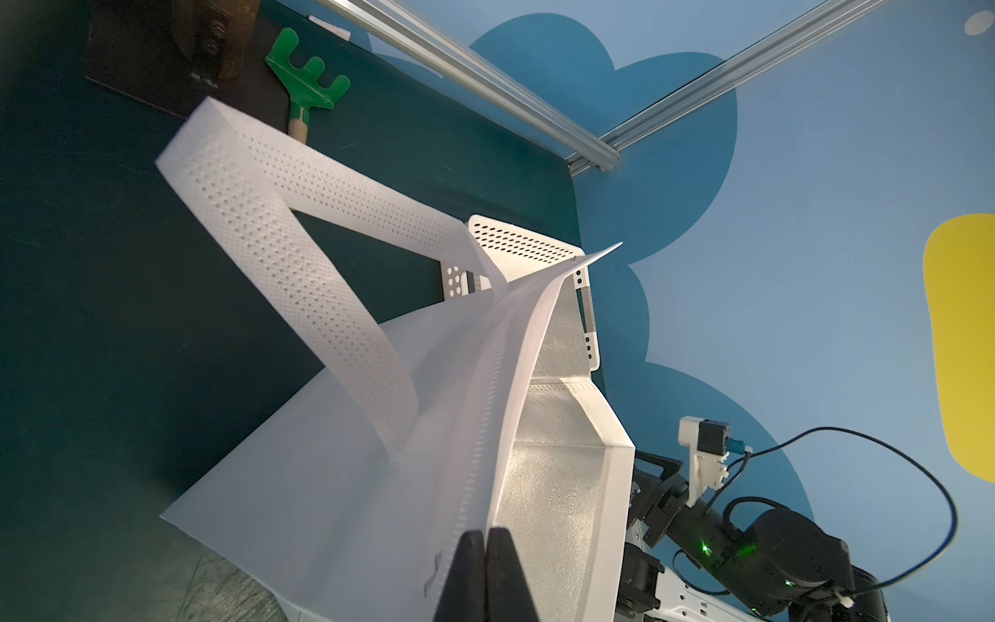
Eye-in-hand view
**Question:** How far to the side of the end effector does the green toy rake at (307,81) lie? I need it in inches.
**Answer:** left: 7.6 in

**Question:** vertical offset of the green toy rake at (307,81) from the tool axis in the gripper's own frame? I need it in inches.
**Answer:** up: 5.6 in

